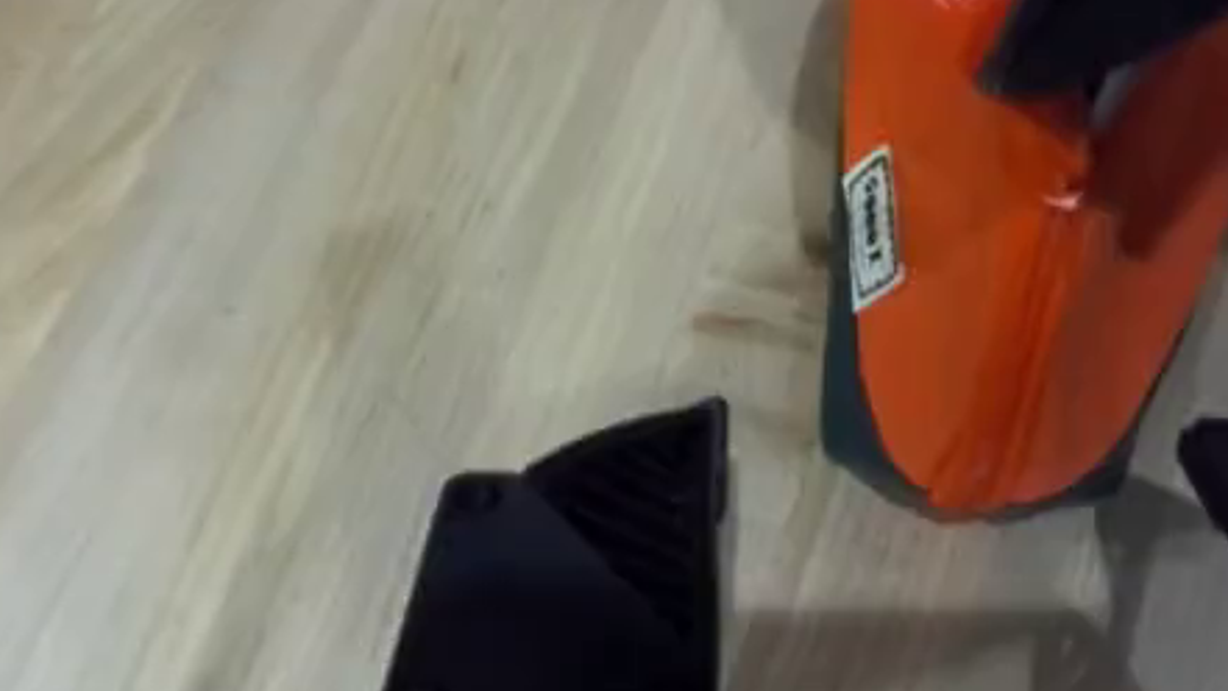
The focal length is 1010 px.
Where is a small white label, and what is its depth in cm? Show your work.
Location: (878, 268)
Edge pixels: (866, 156), (879, 300)
Size in pixels = sqrt((879 - 866)^2 + (300 - 156)^2) = 145 px
True size ≈ 3.7 cm
Depth = focal length * true size / size in pixels = 1010 * 3.7 / 145 = 25.8 cm
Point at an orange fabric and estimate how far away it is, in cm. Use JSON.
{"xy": [1062, 221], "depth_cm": 18.6}
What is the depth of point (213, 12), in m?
0.339
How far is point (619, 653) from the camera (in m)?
0.119
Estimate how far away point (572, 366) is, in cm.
29.0
